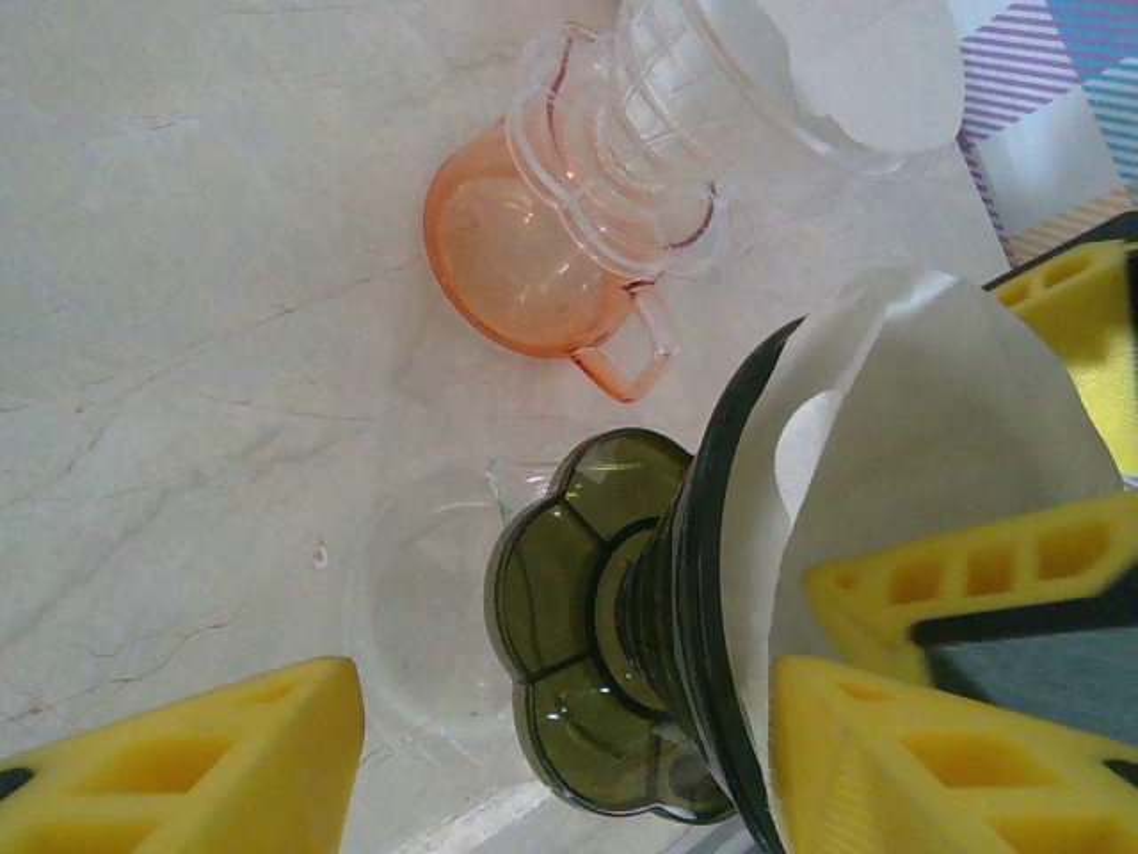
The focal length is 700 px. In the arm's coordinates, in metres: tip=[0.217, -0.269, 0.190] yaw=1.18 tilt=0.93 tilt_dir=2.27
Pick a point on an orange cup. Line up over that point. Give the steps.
Orange cup: pixel (516, 249)
Where the gripper would land: (291, 680)
Gap right in the image ≈ 0.073 m
Gap up in the image ≈ 0.182 m
Image right, in the arm's axes = (cos(yaw), sin(yaw)) = (cos(1.18), sin(1.18)) = (0.381, 0.925)
Image up, in the arm's axes = (-sin(yaw), cos(yaw)) = (-0.925, 0.381)
Move = gap right × image right + gap up × image up = 0.073 × (0.381, 0.925) + 0.182 × (-0.925, 0.381) = (-0.141, 0.137) m
Goal = tip + move = (0.217, -0.269) + (-0.141, 0.137) = (0.076, -0.132) m
Length of the move = √((-0.141)² + 0.137²) = 0.197 m
Lined up to begin with (within 0.02 m)? 0.197 ≥ 0.02, so no
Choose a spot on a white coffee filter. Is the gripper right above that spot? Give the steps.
White coffee filter: pixel (925, 427)
Where the gripper would land: (291, 680)
Gap right in the image ≈ 0.064 m
Gap up in the image ≈ 0.044 m
Image right, in the arm's axes = (cos(yaw), sin(yaw)) = (cos(1.18), sin(1.18)) = (0.381, 0.925)
Image up, in the arm's axes = (-sin(yaw), cos(yaw)) = (-0.925, 0.381)
Move = gap right × image right + gap up × image up = 0.064 × (0.381, 0.925) + 0.044 × (-0.925, 0.381) = (-0.016, 0.076) m
Goal = tip + move = (0.217, -0.269) + (-0.016, 0.076) = (0.201, -0.193) m
Length of the move = √((-0.016)² + 0.076²) = 0.078 m
Lined up (within 0.02 m)? 0.078 ≥ 0.02, so no
